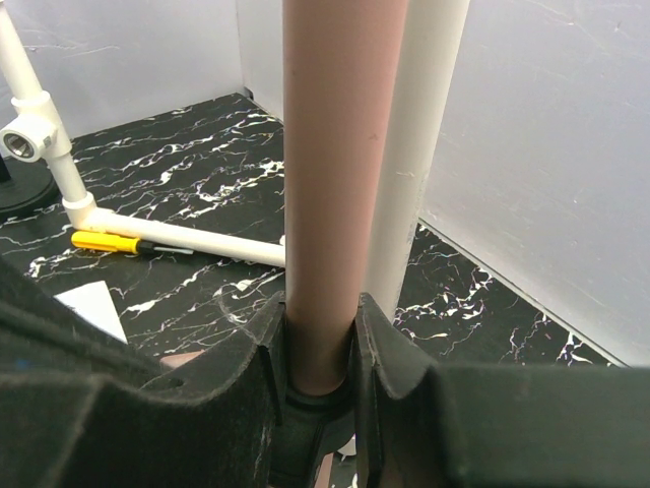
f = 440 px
* **distance camera to the black round-based mic pole at (x=9, y=188):** 59.2 cm
* **the surface at (x=91, y=51) or the surface at (x=199, y=222) farther away:** the surface at (x=91, y=51)
* **estimated 3D distance, the yellow pen at (x=116, y=242) to the surface at (x=91, y=51):** 35.3 cm
* **the surface at (x=206, y=47) to the surface at (x=304, y=373) depth separation:** 68.3 cm
* **the yellow pen at (x=116, y=242) camera range:** 53.2 cm
* **camera range to the surface at (x=585, y=346):** 47.5 cm
